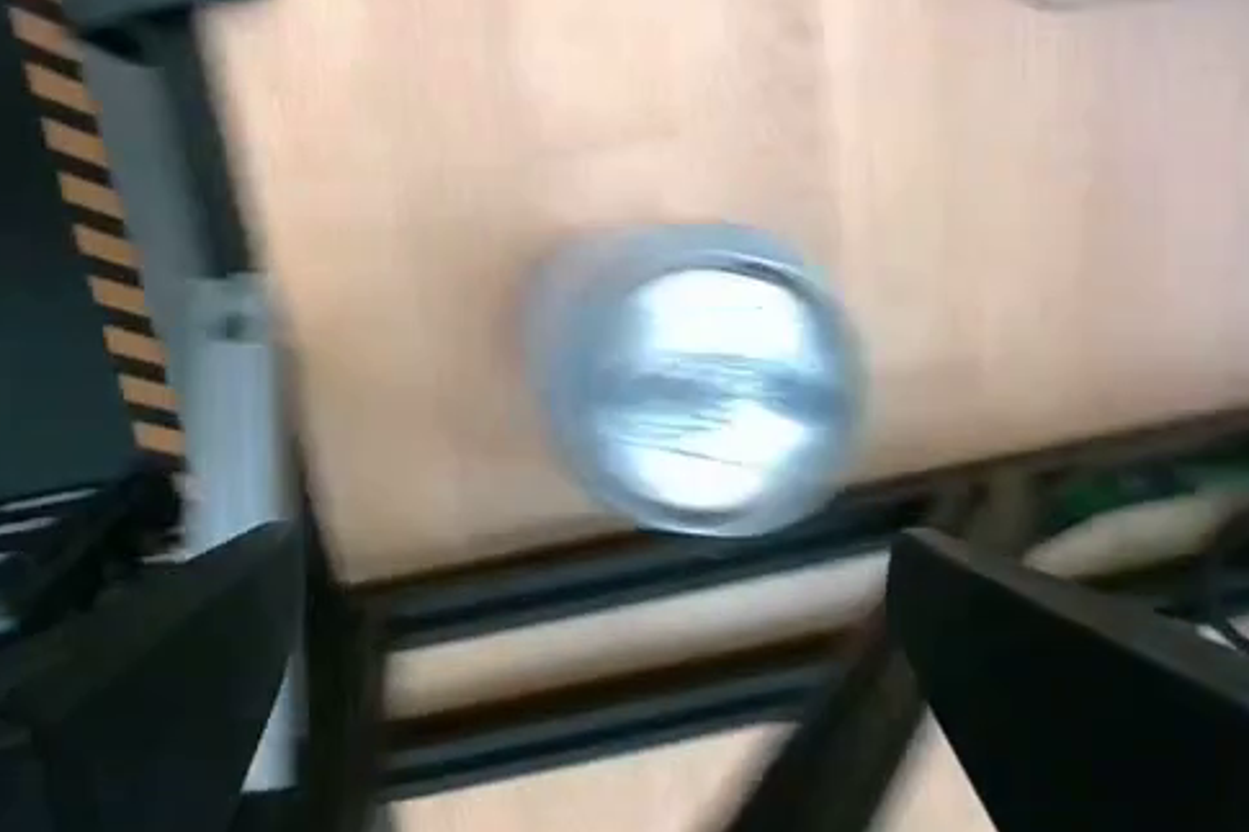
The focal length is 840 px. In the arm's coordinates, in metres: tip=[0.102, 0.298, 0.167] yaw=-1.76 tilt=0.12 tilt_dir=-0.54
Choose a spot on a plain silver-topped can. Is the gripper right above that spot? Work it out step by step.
Plain silver-topped can: at (696, 372)
Spot straight below the gripper: (562, 428)
Error right in the image ≈ 0.024 m
Error up in the image ≈ 0.012 m
Image right, in the arm's axes = (cos(yaw), sin(yaw)) = (cos(-1.76), sin(-1.76)) = (-0.188, -0.982)
Image up, in the arm's axes = (-sin(yaw), cos(yaw)) = (0.982, -0.188)
Move = error right × image right + error up × image up = 0.024 × (-0.188, -0.982) + 0.012 × (0.982, -0.188) = (0.007, -0.026) m
Target = tip + move = (0.102, 0.298) + (0.007, -0.026) = (0.109, 0.272) m
Distance to move = √(0.007² + (-0.026)²) = 0.027 m
Lined up (within 0.02 m)? 0.027 ≥ 0.02, so no
